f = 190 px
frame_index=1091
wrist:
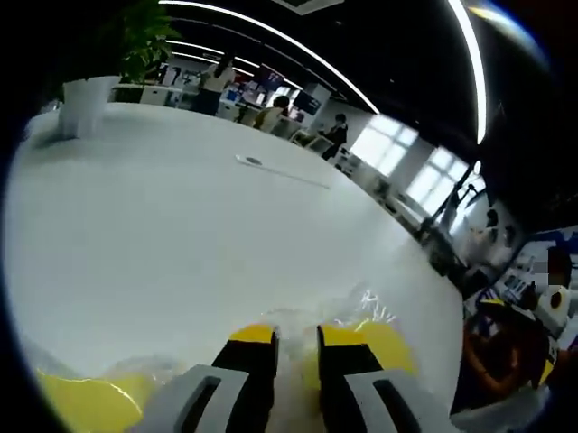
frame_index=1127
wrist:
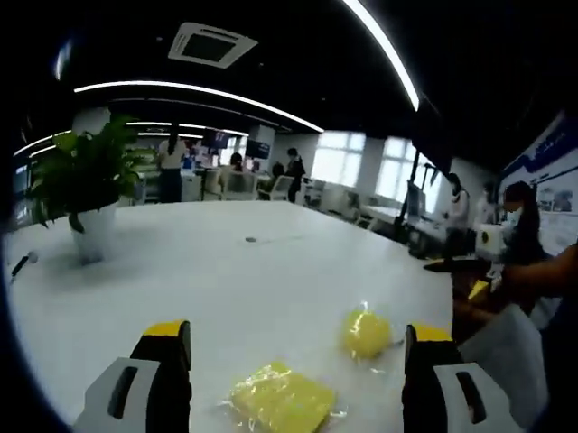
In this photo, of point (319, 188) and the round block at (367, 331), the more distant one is point (319, 188).
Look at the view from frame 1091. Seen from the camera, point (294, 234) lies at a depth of 0.259 meters.
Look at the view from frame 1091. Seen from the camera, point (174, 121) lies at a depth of 0.408 meters.
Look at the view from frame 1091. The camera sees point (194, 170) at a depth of 0.252 meters.
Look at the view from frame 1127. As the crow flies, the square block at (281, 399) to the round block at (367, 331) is 0.159 meters.
